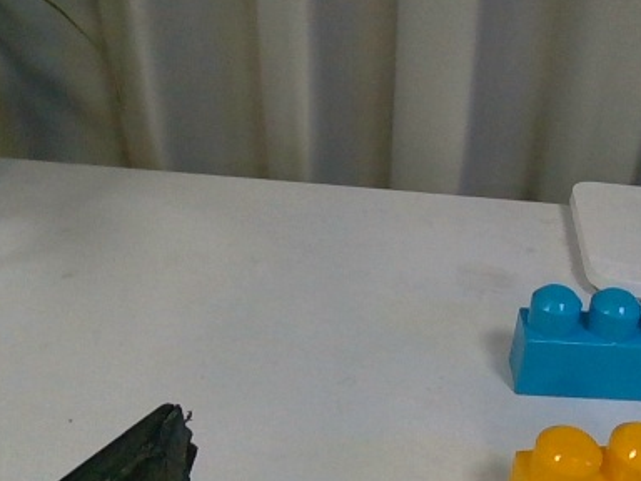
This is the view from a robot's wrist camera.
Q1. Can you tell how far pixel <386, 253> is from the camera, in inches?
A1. ~19.9in

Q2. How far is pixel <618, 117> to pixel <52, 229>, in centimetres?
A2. ~48.2cm

